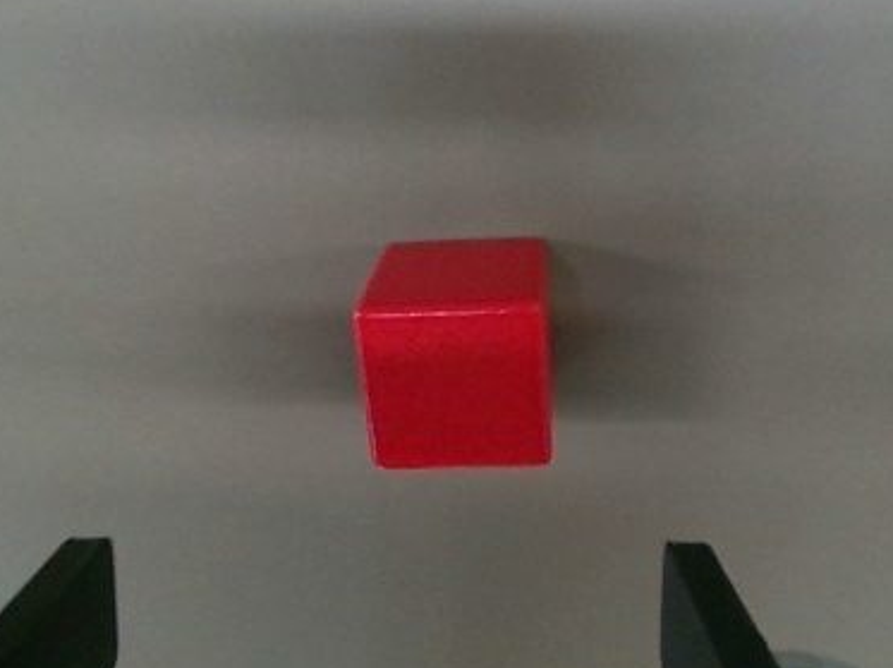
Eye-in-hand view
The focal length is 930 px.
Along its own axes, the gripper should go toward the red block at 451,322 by 1.0 cm right and 2.7 cm up.
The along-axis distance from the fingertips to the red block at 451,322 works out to 7.8 cm.
